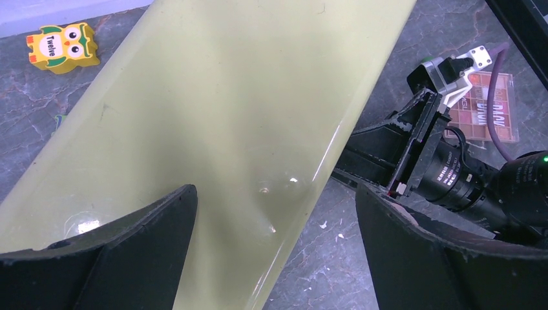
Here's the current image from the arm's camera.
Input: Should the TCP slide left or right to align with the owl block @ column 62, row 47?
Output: In the photo, the owl block @ column 62, row 47 is found to the left of the gripper.
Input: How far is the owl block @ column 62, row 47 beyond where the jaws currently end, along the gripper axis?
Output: Ignoring sideways offset, the owl block @ column 62, row 47 is ahead of the fingertips along the gripper's pointing direction by 0.232 m.
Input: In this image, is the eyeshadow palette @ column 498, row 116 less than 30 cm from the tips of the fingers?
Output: No.
